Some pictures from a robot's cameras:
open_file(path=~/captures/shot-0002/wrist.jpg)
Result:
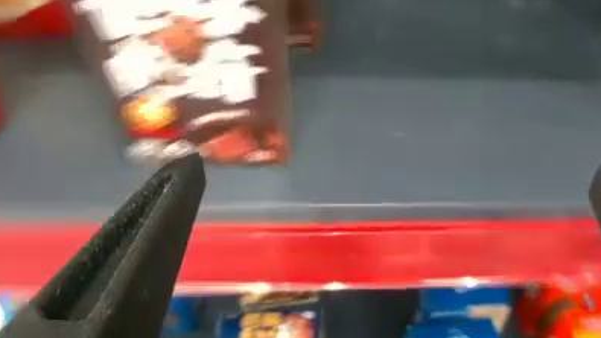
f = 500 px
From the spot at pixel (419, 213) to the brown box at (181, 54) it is 15 cm.
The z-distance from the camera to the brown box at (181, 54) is 26 cm.
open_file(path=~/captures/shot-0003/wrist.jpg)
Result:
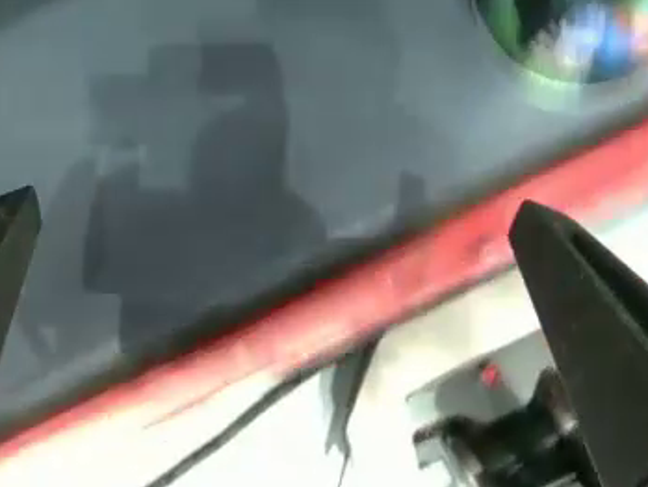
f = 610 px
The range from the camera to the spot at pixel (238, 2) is 21 cm.
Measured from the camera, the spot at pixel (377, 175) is 20 cm away.
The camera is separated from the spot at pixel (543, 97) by 21 cm.
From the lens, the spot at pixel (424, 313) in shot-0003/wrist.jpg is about 21 cm away.
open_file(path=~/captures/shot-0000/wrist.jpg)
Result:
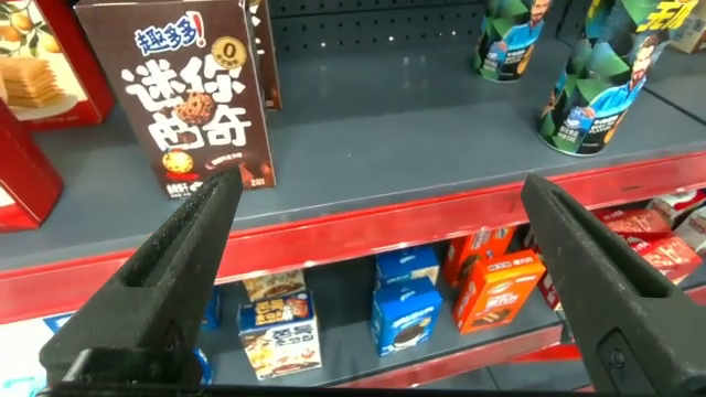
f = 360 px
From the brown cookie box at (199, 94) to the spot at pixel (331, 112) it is 18 cm.
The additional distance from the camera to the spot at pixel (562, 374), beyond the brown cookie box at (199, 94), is 75 cm.
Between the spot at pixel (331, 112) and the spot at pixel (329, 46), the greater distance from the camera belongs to the spot at pixel (329, 46).
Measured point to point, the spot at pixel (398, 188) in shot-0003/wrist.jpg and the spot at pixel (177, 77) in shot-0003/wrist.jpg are 8 cm apart.
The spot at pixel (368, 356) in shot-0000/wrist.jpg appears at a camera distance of 64 cm.
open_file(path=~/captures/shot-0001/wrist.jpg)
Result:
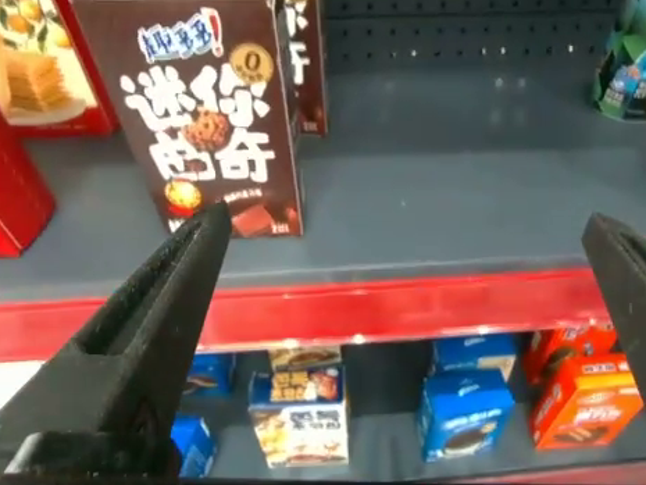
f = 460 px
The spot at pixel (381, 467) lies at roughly 60 cm from the camera.
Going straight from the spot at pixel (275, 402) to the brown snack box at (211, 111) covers 36 cm.
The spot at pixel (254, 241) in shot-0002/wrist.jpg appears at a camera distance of 28 cm.
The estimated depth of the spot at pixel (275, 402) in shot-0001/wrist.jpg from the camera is 51 cm.
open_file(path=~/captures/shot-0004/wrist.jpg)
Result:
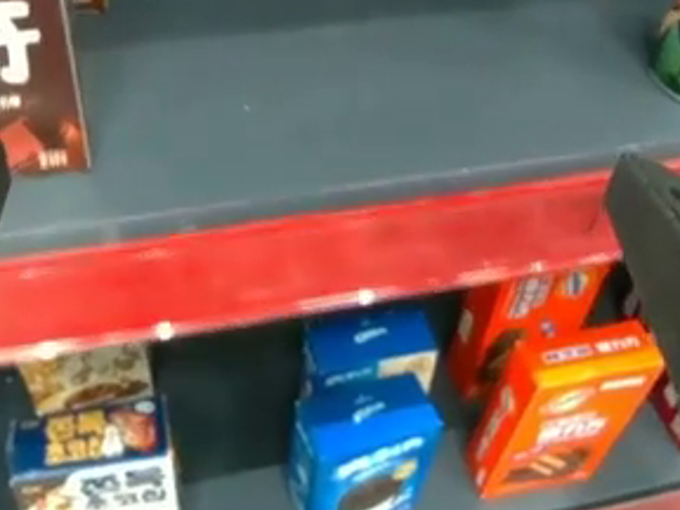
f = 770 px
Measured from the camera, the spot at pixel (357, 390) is 61 cm away.
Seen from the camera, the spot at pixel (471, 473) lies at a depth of 71 cm.
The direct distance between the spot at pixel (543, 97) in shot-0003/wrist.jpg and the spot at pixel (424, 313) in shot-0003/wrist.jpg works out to 8 cm.
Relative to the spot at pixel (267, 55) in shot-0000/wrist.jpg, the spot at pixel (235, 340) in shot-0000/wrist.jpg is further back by 29 cm.
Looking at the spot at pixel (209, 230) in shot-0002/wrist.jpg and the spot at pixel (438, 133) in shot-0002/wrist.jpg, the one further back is the spot at pixel (438, 133) in shot-0002/wrist.jpg.
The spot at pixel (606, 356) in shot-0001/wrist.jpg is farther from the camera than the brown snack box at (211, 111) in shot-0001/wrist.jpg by 25 cm.
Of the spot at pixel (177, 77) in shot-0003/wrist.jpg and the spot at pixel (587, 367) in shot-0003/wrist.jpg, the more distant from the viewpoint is the spot at pixel (177, 77) in shot-0003/wrist.jpg.
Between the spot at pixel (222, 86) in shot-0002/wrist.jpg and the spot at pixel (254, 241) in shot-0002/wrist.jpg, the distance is 8 cm.
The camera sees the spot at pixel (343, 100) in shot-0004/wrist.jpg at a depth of 36 cm.
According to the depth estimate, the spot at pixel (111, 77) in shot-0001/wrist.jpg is 24 cm from the camera.
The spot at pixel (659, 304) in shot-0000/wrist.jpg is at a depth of 7 cm.
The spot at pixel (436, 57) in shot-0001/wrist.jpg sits 46 cm from the camera.
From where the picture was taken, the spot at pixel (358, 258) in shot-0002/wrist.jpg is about 28 cm away.
